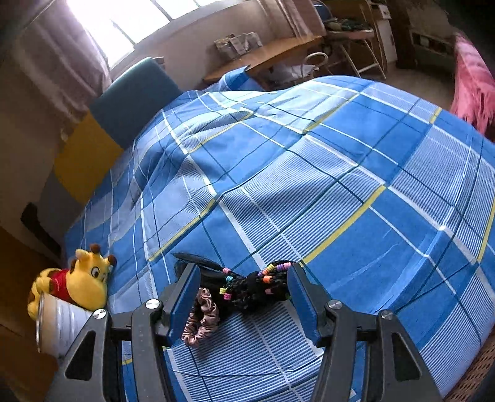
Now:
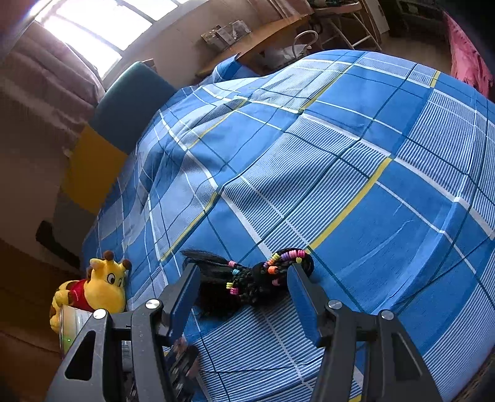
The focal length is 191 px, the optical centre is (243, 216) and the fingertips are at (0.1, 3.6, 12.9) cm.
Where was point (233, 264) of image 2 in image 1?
[227, 271]
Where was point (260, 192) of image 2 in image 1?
[259, 205]
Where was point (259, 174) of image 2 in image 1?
[259, 187]
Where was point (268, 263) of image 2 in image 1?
[263, 273]
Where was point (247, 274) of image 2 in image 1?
[241, 281]
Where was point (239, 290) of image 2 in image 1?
[232, 296]
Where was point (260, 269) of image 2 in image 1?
[255, 277]
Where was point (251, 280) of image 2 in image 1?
[244, 288]
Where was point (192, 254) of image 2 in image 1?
[186, 257]
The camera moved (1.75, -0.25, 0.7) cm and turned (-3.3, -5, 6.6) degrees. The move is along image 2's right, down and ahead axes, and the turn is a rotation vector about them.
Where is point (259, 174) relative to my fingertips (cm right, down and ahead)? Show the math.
In image 1: (259, 187)
Lens distortion: small
Corrected for the turn = (259, 187) rotated by (3.3, 5, -6.6) degrees = (272, 173)
Disparity in x = 272 - 259 = 13 px
Pixels from centre = 272 - 243 = 29 px
Depth = (focal length × move right - pixels from centre × move ahead) / disparity = (191 × 1.75 - 29 × 0.7) / 13 = (334.25 - 20.3) / 13 = 313.95 / 13 = 24.1 cm
Right of the camera ≈ 2.2 cm
Down from the camera ≈ -5.4 cm
Offset = (right, down, depth) - fingertips = (2.2, -5.4, 24.1) - (0.1, 3.6, 12.9) = (2.1, -9.0, 11.2) cm
Between the fingers? no
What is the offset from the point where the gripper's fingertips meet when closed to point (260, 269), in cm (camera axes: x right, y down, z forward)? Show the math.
In image 1: (255, 277)
Lens distortion: small
Corrected for the turn = (255, 277) rotated by (3.3, 5, -6.6) degrees = (278, 263)
Disparity in x = 278 - 260 = 18 px
Pixels from centre = 278 - 243 = 35 px
Depth = (focal length × move right - pixels from centre × move ahead) / disparity = (191 × 1.75 - 35 × 0.7) / 18 = (334.25 - 24.5) / 18 = 309.75 / 18 = 17.2 cm
Right of the camera ≈ 1.6 cm
Down from the camera ≈ 5.0 cm
Offset = (right, down, depth) - fingertips = (1.6, 5.0, 17.2) - (0.1, 3.6, 12.9) = (1.5, 1.4, 4.3) cm
Between the fingers? no
